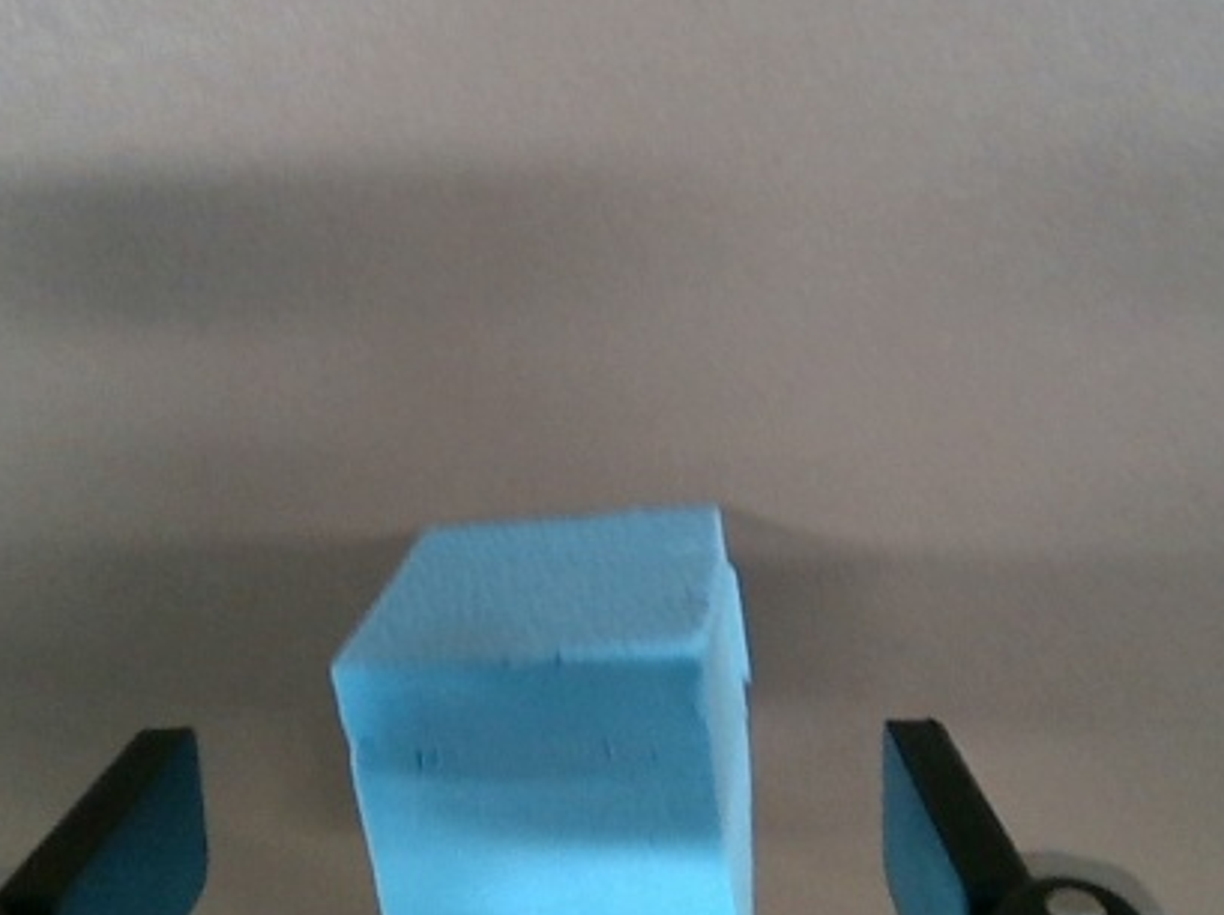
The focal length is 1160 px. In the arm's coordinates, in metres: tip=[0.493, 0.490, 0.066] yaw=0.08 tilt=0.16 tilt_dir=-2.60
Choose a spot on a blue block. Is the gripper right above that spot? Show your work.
Blue block: pixel (558, 755)
Going straight down, the gripper lands at: (544, 748)
Gap right in the image ≈ 0.002 m
Gap up in the image ≈ 0.000 m
Image right, in the arm's axes = (cos(yaw), sin(yaw)) = (cos(0.08), sin(0.08)) = (0.997, 0.080)
Image up, in the arm's axes = (-sin(yaw), cos(yaw)) = (-0.080, 0.997)
Move = gap right · image right + gap up · image up = 0.002 · (0.997, 0.080) + 0.000 · (-0.080, 0.997) = (0.002, 0.000) m
Target = tip + move = (0.493, 0.490) + (0.002, 0.000) = (0.495, 0.490) m
Distance to move = √(0.002² + 0.000²) = 0.002 m
Lined up (within 0.02 m)? 0.002 < 0.02, so yes
